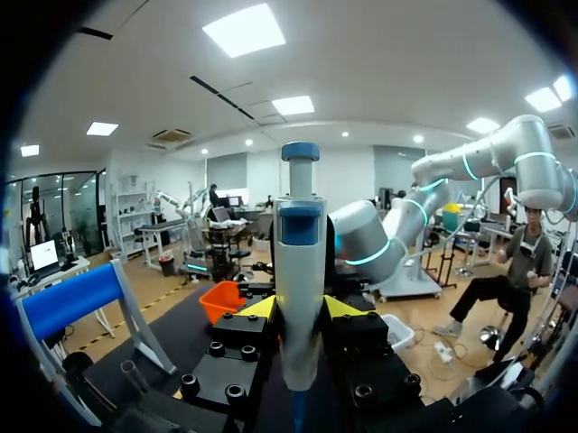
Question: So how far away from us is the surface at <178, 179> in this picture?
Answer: 4773 millimetres

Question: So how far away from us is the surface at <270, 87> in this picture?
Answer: 2062 millimetres

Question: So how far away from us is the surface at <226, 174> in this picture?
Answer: 5683 millimetres

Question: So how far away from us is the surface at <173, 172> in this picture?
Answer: 4563 millimetres

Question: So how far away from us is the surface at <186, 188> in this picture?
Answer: 5136 millimetres

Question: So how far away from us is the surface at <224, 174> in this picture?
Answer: 5693 millimetres

